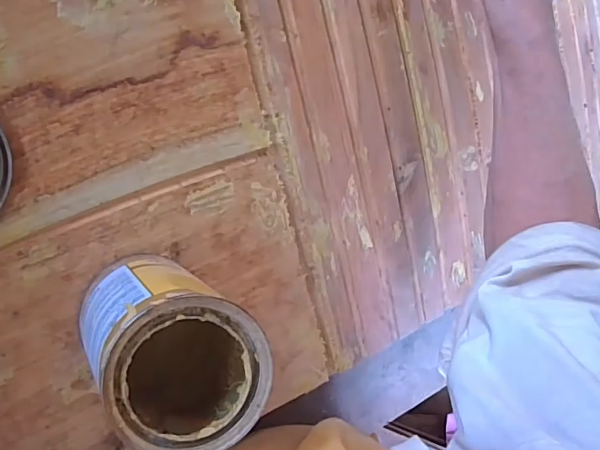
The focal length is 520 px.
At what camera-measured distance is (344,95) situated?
367mm

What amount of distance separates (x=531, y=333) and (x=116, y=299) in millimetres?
224

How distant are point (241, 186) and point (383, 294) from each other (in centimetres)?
15.0

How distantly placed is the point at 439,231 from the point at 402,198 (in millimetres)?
53

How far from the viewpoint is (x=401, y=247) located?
1.347ft

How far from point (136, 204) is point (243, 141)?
0.080 m

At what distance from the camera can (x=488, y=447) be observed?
0.790 feet

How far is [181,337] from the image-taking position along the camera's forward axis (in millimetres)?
313

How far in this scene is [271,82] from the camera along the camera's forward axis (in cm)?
33.7

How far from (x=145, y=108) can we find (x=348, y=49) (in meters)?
0.152

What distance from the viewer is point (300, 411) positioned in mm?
487

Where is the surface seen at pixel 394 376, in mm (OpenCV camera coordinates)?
(105, 166, 550)

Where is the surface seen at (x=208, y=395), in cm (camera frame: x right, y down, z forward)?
(-5.5, 10.0, 29.4)

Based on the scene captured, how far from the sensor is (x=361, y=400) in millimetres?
534

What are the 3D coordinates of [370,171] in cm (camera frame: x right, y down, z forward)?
(5.2, -4.0, 38.6)

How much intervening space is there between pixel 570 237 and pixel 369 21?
0.212 meters

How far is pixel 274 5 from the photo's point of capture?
13.00 inches

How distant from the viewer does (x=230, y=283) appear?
34.3 cm
